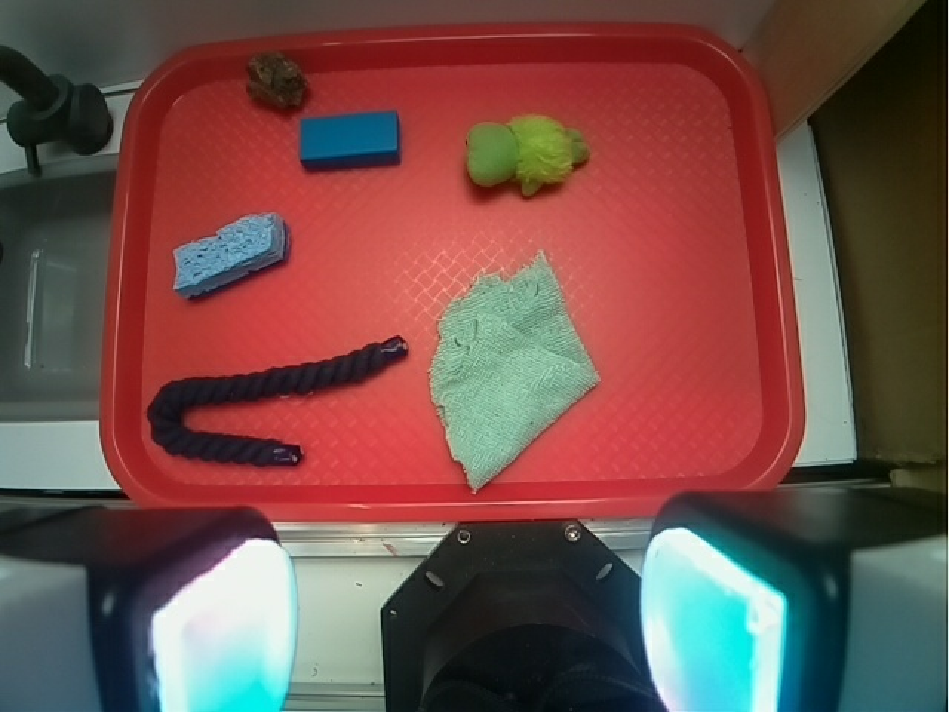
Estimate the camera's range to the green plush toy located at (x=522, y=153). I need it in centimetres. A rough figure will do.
27 centimetres.
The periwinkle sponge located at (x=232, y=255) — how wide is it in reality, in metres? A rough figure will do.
0.03 metres.
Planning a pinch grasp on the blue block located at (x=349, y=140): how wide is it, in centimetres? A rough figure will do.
3 centimetres.
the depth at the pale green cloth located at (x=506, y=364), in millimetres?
281 millimetres.
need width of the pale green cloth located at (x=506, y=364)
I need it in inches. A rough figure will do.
4 inches.
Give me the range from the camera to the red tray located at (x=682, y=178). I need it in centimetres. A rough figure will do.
30 centimetres.
